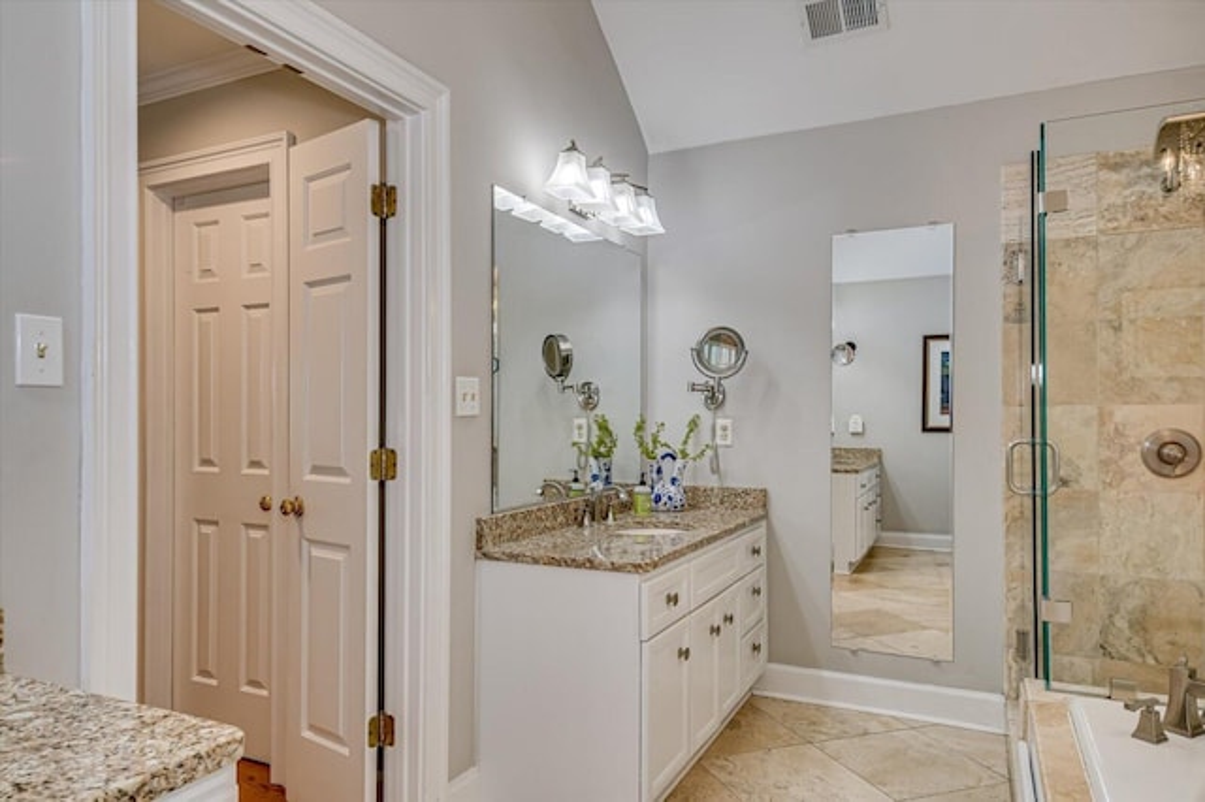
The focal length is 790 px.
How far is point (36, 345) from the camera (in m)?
1.299
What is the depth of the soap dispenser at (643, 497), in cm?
327.0
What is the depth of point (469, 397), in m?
2.363
